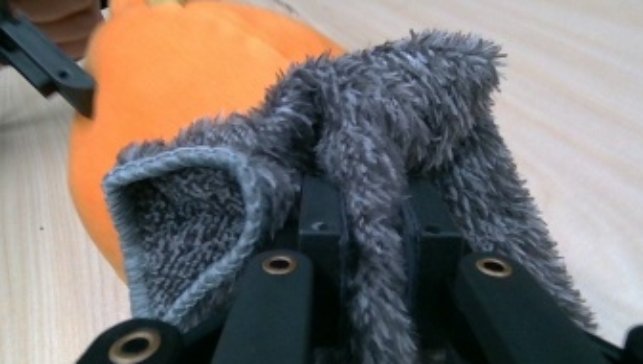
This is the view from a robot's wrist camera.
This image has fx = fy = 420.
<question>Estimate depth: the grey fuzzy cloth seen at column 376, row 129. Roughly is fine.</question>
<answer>About 9 centimeters from the camera.</answer>
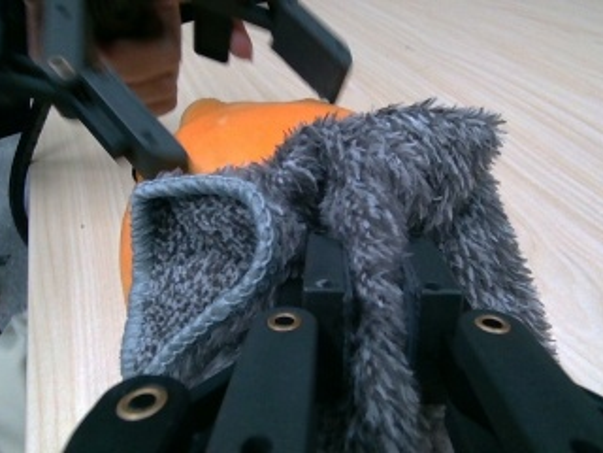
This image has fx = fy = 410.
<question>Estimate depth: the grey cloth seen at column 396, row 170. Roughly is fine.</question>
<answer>About 9 centimeters from the camera.</answer>
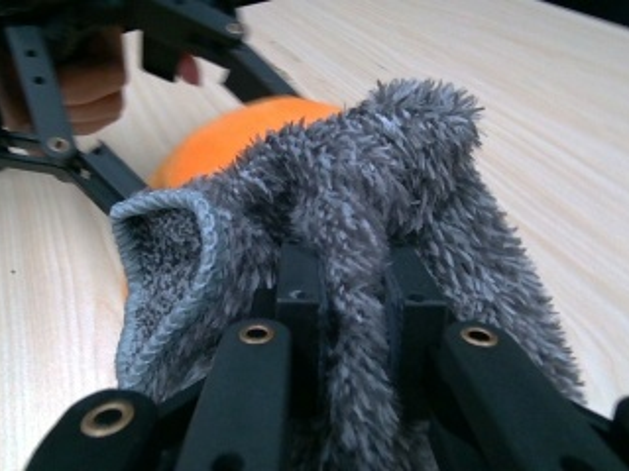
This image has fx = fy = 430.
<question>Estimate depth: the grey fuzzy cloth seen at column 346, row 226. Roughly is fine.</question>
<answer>About 8 centimeters from the camera.</answer>
